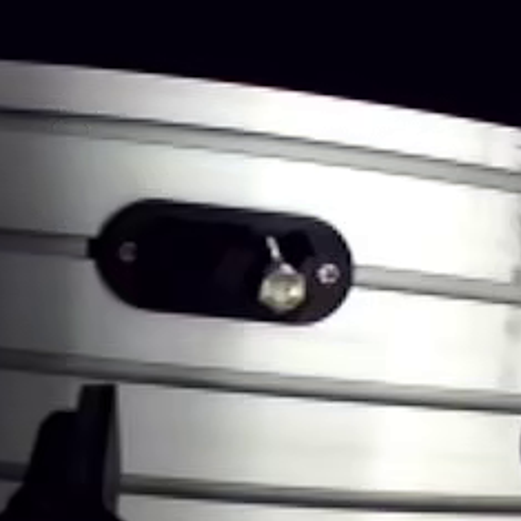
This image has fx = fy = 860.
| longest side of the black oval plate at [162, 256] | 0.107 m. |
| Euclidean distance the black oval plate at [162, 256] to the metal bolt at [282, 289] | 0.050 m. |
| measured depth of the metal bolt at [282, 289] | 0.330 m. |
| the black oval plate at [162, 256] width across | 0.043 m. |
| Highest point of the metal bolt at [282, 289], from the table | 0.031 m. |
